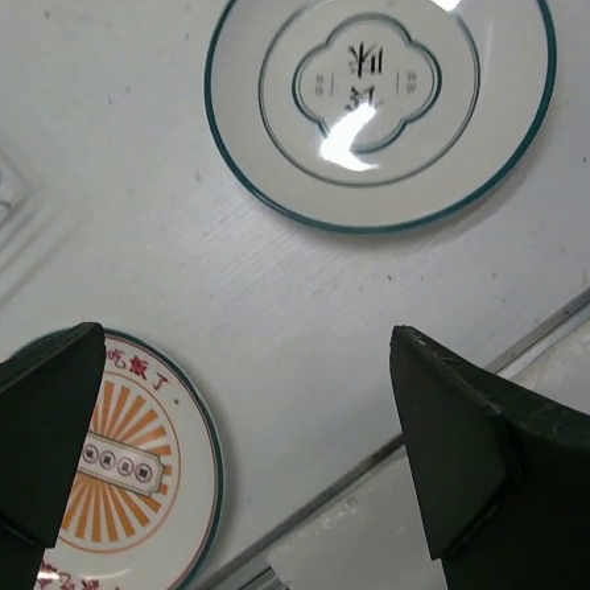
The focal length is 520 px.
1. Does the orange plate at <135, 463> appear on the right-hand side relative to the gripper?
nope
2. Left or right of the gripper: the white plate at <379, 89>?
right
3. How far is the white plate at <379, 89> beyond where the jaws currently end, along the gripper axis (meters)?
0.209 metres
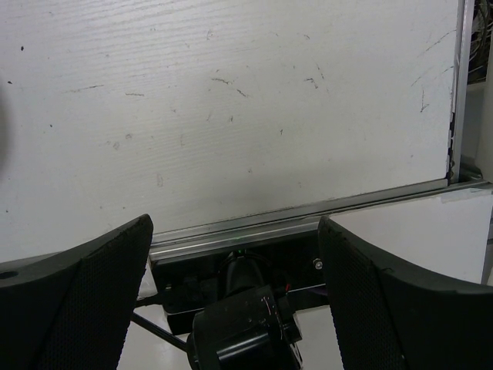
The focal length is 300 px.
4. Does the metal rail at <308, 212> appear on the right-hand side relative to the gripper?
yep
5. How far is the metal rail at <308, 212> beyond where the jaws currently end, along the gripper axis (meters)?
0.111 metres
